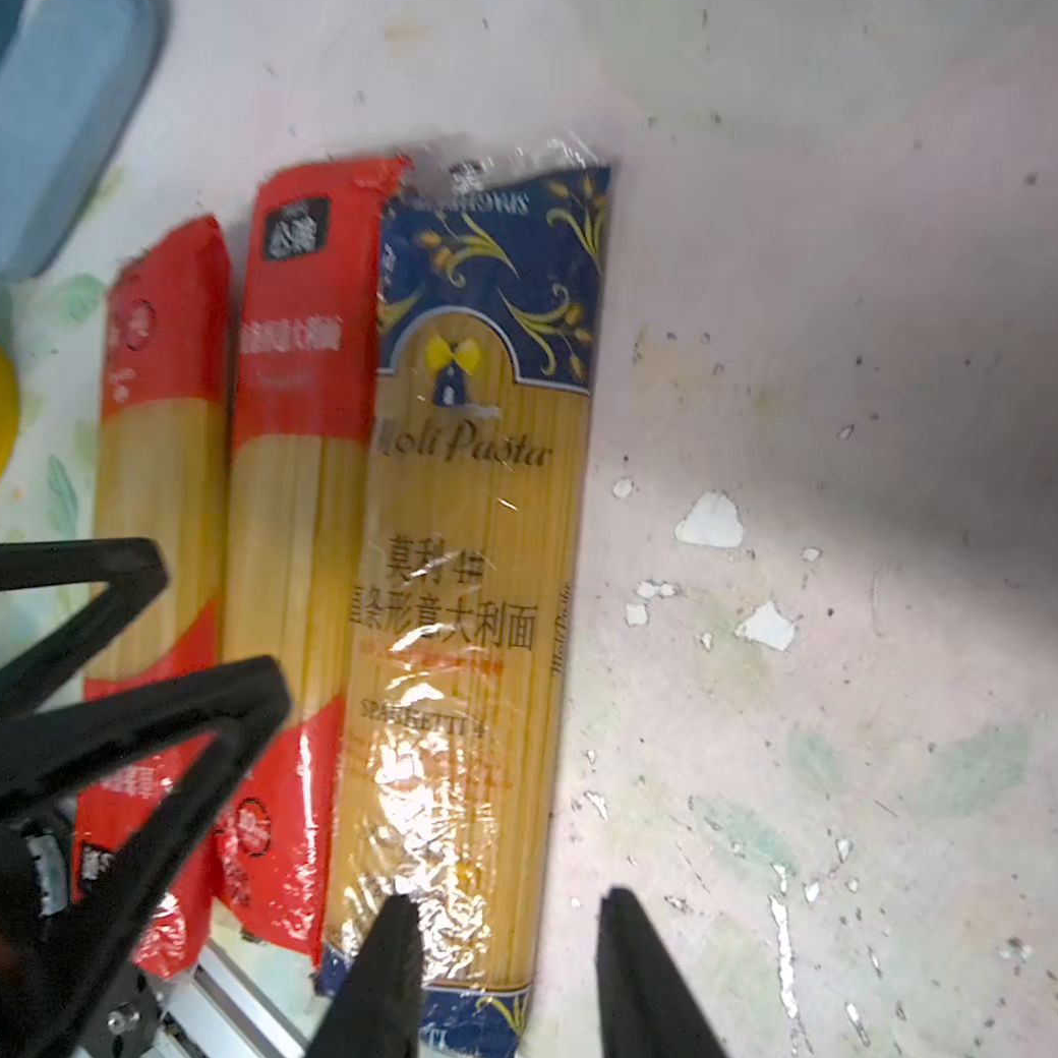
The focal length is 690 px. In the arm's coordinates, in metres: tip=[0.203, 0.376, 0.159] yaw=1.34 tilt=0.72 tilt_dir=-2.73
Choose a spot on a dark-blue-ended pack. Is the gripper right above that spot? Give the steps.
Dark-blue-ended pack: pixel (478, 529)
Going straight down, the gripper lands at: (699, 737)
Error right in the picture ≈ -0.065 m
Error up in the picture ≈ 0.063 m
Picture right, in the arm's axes = (cos(yaw), sin(yaw)) = (cos(1.34), sin(1.34)) = (0.229, 0.973)
Picture up, in the arm's axes = (-sin(yaw), cos(yaw)) = (-0.973, 0.229)
Move = error right × picture right + error up × picture up = -0.065 × (0.229, 0.973) + 0.063 × (-0.973, 0.229) = (-0.076, -0.049) m
Target = tip + move = (0.203, 0.376) + (-0.076, -0.049) = (0.127, 0.327) m
Distance to move = √((-0.076)² + (-0.049)²) = 0.090 m
Lined up (within 0.02 m)? 0.090 ≥ 0.02, so no
